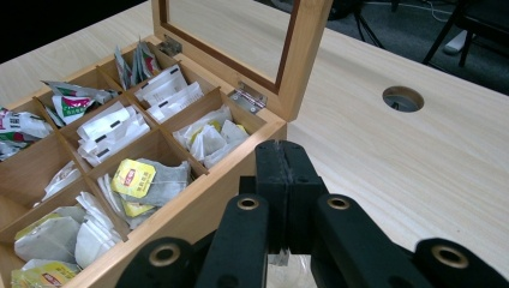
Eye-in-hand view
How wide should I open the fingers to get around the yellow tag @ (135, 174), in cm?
The yellow tag @ (135, 174) is approximately 3.1 centimeters in width.

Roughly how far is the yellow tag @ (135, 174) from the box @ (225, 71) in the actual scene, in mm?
The vector from the yellow tag @ (135, 174) to the box @ (225, 71) has a length of 129 millimeters.

